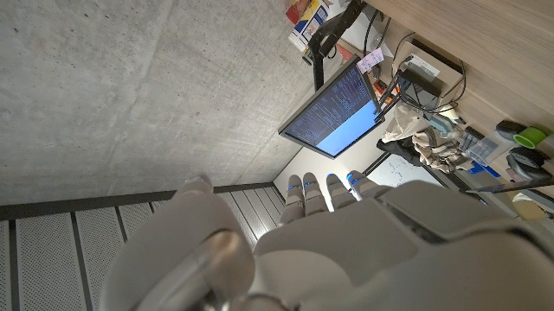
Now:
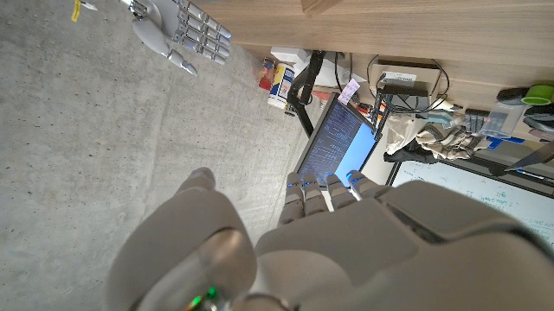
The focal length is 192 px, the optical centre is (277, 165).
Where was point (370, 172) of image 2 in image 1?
[357, 152]
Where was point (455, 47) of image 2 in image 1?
[484, 55]
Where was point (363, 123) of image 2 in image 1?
[371, 100]
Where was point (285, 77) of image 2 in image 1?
[316, 16]
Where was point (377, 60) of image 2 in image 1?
[412, 38]
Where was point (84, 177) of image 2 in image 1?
[76, 37]
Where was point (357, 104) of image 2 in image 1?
[375, 80]
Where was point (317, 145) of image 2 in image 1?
[319, 103]
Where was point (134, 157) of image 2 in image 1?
[134, 39]
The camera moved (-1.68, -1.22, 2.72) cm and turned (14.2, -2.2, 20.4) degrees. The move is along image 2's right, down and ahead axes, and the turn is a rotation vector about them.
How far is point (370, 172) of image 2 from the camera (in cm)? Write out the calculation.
In image 1: (357, 152)
Lens distortion: small
Corrected for the turn = (357, 152) rotated by (-14.2, 2.2, -20.4) degrees = (364, 170)
Disparity in x = 364 - 370 = -6 px, too small to triangulate
Depth by eye ≈ 212.2 cm
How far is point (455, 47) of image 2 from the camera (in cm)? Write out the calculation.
In image 1: (484, 55)
Lens distortion: small, but non-square pixels can throw off triangulation
Depth by eye ≈ 38.9 cm
